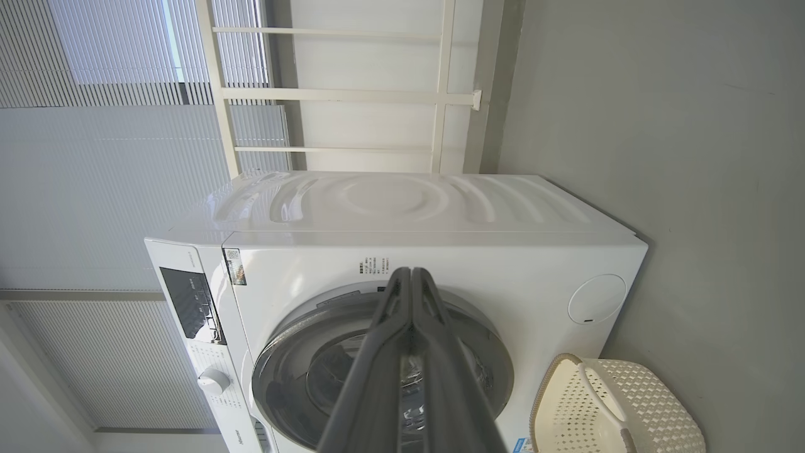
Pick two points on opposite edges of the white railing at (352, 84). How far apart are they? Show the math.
Actual span ≈ 81.2 cm
Opposite edges: (211, 88), (447, 83)
Apparent span = √((447 − 211)² + (88 − 83)²) = 236 px
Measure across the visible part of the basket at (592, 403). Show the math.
Actual span ≈ 23.5 cm
Opposite edges: (534, 403), (679, 403)
Apparent span = 679 − 534 = 145 px
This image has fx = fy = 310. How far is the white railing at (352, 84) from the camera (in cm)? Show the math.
Depth = focal length × actual span / apparent span = 310 × 81.2 / 236 = 106.7 cm
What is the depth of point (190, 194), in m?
1.34
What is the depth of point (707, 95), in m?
0.39
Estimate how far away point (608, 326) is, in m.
0.54
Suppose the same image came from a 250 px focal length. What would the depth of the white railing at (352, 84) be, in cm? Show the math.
Depth = focal length × actual span / apparent span = 250 × 81.2 / 236 = 86.0 cm
